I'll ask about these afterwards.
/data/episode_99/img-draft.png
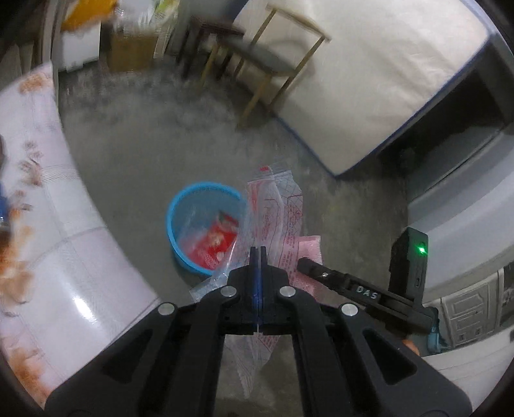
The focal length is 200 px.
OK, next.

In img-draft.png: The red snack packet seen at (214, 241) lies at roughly 60 centimetres from the camera.
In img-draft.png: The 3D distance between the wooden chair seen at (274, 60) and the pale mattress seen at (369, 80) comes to 57 centimetres.
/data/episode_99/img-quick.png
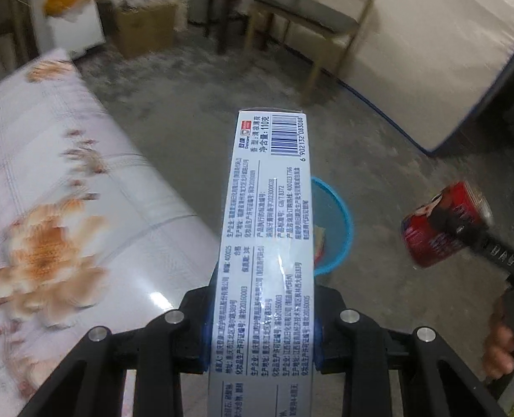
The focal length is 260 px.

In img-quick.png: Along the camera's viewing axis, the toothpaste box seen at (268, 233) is 9 centimetres out.
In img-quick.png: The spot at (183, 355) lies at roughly 6 centimetres from the camera.
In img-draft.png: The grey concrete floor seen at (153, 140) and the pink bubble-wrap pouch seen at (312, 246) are 81 centimetres apart.
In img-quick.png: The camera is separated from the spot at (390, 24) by 87 centimetres.
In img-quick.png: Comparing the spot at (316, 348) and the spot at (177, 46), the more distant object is the spot at (177, 46).
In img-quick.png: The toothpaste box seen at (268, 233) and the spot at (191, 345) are 5 centimetres apart.
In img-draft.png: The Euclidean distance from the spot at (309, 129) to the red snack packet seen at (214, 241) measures 100 centimetres.
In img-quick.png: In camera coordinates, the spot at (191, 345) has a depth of 7 centimetres.
